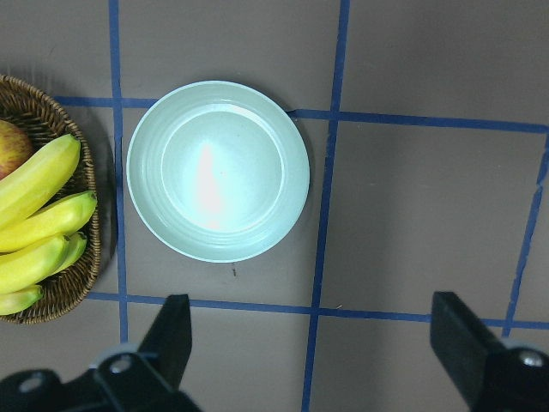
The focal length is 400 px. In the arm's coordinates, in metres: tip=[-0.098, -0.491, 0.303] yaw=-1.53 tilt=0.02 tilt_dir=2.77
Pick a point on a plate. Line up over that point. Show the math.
Plate: at (218, 160)
Spot straight below the gripper: (299, 182)
Error right in the image ≈ -0.090 m
Error up in the image ≈ 0.024 m
Image right, in the arm's axes = (cos(yaw), sin(yaw)) = (cos(-1.53), sin(-1.53)) = (0.041, -0.999)
Image up, in the arm's axes = (-sin(yaw), cos(yaw)) = (0.999, 0.041)
Move = error right × image right + error up × image up = -0.090 × (0.041, -0.999) + 0.024 × (0.999, 0.041) = (0.020, 0.091) m
New position = tip + move = (-0.098, -0.491) + (0.020, 0.091) = (-0.078, -0.400) m
Distance to move = √(0.020² + 0.091²) = 0.093 m
Lined up to begin with (within 0.02 m)? 0.093 ≥ 0.02, so no
